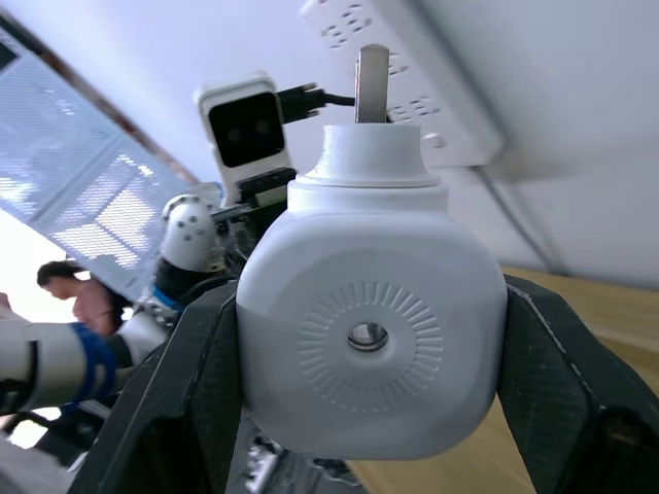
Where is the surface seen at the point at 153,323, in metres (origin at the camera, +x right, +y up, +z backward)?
(-0.163, -0.071, -0.370)

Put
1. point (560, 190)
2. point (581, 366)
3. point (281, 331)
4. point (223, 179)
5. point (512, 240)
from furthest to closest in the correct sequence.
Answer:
1. point (512, 240)
2. point (560, 190)
3. point (223, 179)
4. point (281, 331)
5. point (581, 366)

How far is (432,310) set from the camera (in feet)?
0.265

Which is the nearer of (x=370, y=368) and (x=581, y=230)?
(x=370, y=368)

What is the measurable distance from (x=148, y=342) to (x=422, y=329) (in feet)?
1.161

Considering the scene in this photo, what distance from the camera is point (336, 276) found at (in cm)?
7.9

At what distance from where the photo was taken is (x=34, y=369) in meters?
0.313

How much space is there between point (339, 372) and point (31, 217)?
1.601 metres

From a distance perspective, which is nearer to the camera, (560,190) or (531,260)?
(560,190)

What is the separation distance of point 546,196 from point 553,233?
0.055 metres

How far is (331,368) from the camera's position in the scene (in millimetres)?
84

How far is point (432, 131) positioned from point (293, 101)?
0.442 ft

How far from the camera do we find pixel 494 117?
31.1 centimetres

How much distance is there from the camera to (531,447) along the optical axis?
0.075 m

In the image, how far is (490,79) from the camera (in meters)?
0.286

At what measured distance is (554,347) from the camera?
2.63 inches

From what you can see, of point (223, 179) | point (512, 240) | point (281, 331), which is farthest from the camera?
point (512, 240)

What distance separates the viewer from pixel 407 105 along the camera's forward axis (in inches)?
12.54

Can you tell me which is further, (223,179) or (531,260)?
(531,260)

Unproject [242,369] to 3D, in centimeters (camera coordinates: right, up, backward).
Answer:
(-1.9, -2.6, -8.6)

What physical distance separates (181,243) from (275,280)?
0.269 m

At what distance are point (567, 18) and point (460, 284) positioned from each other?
221mm

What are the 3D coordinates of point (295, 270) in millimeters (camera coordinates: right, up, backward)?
(-7, -5, -79)
